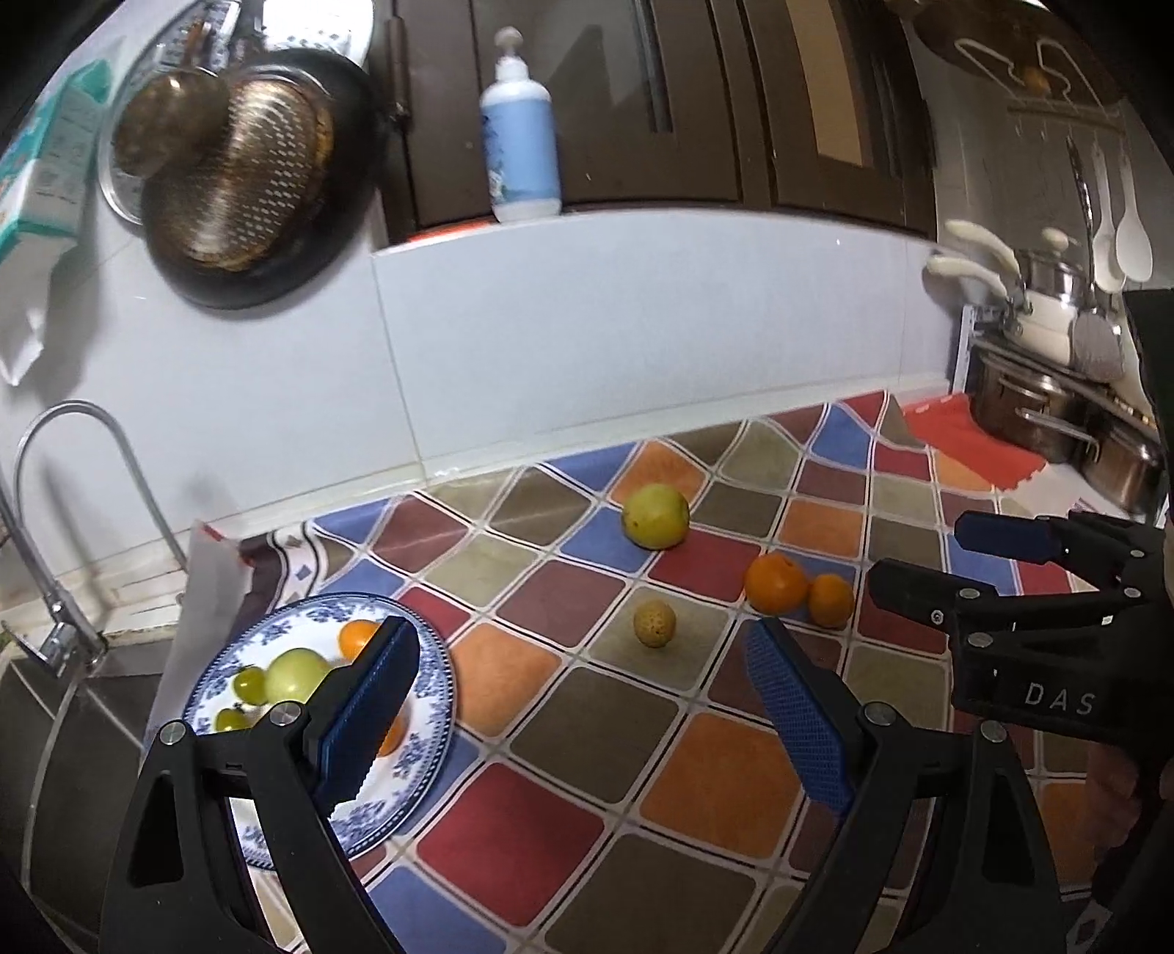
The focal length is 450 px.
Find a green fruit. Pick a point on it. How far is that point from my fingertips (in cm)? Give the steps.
Where the fingertips would meet: at (581, 616), depth ≈ 13.1 cm
Green fruit: at (658, 508), depth ≈ 31.4 cm
Forward = object depth - fingertip depth = 31.4 - 13.1 = 18.3 cm
Right of the fingertips ≈ 5.4 cm
Down from the fingertips ≈ -2.9 cm
Total distance = sqrt(forward^2 + right^2 + down^2) = sqrt(18.3^2 + 5.4^2 + (-2.9)^2) = 19.3 cm
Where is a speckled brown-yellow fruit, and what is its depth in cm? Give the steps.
Pixel: (654, 621)
Edges: (654, 599), (654, 648)
Span in the image = 648 - 599 = 49 px
True span ≈ 2.9 cm
Depth = focal length * true span / span in the image = 450 * 2.9 / 49 = 26.6 cm
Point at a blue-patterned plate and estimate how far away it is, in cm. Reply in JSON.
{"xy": [401, 776], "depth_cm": 18.3}
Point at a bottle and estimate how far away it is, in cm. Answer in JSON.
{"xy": [523, 117], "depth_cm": 25.7}
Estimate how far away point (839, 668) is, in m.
0.218
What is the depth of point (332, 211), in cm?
23.5
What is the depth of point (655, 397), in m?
0.406
